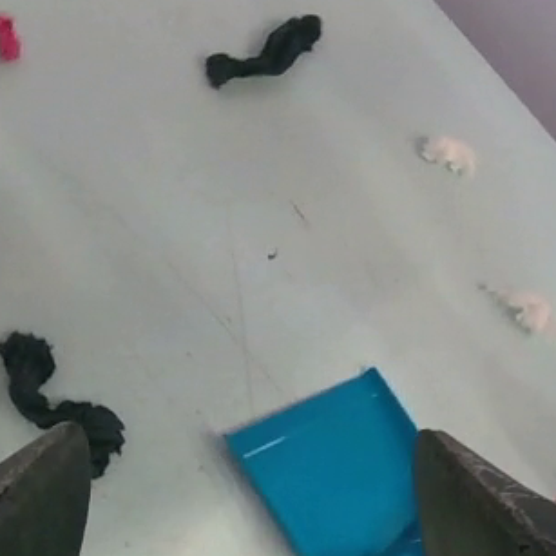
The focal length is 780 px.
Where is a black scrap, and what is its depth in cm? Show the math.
Location: (26, 350)
Edges: (0, 343), (109, 457)
Size in the image = √((109 − 0)² + (457 − 343)²) = 158 px
Actual size ≈ 8.4 cm
Depth = focal length × actual size ÷ size in the image = 780 × 8.4 ÷ 158 = 41.5 cm
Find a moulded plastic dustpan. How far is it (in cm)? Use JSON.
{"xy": [325, 453], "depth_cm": 47.2}
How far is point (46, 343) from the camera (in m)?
0.423
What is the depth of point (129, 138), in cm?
51.6
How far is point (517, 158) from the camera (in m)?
0.690
